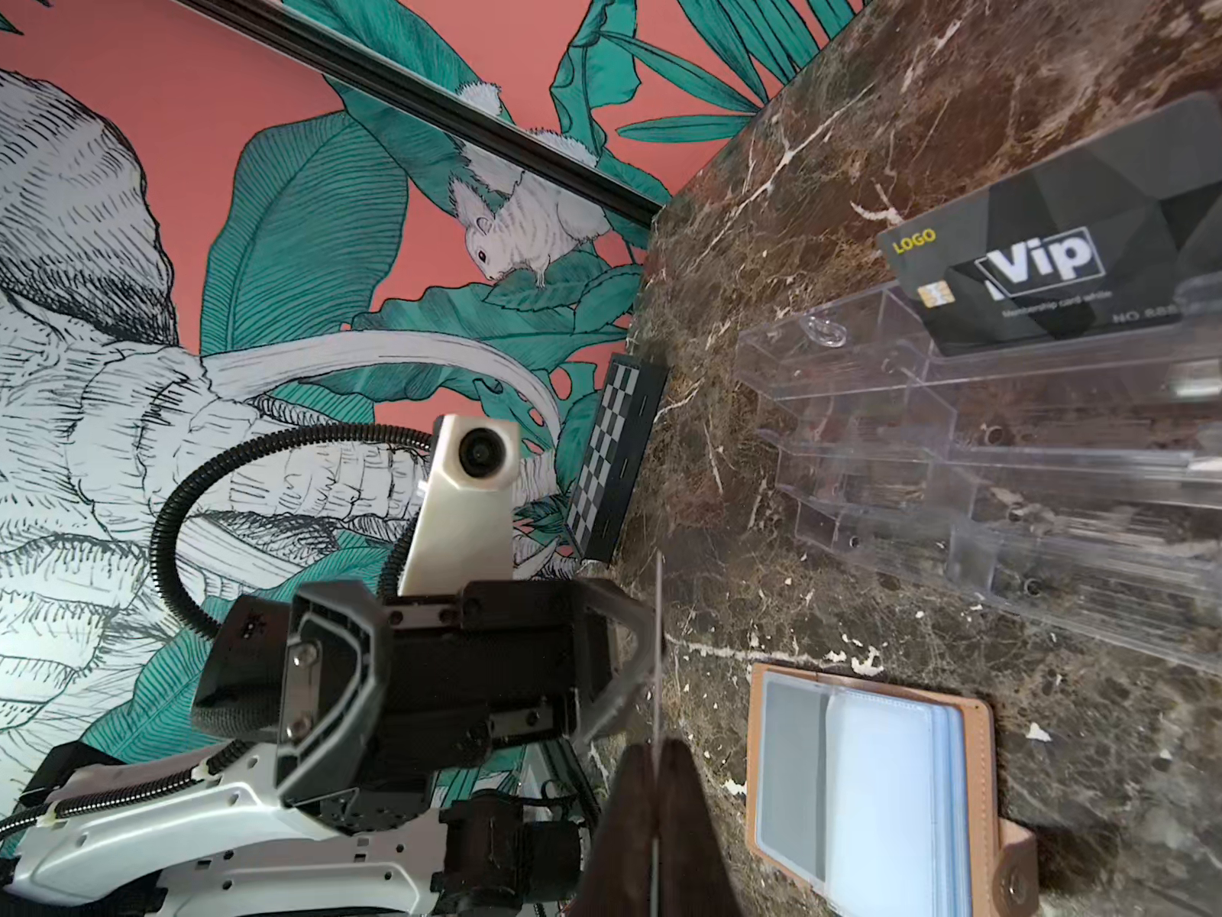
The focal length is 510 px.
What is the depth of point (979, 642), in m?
0.23
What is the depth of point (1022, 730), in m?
0.21
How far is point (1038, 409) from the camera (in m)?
0.23
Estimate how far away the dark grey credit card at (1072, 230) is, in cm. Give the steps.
Real size ~ 5.2 cm
Edges: (1043, 161), (1116, 331)
Size in the image = sqrt((1116 - 1043)**2 + (331 - 161)**2) = 185 px
Distance from the camera = focal length * real size / size in the image = 510 * 5.2 / 185 = 14.3 cm
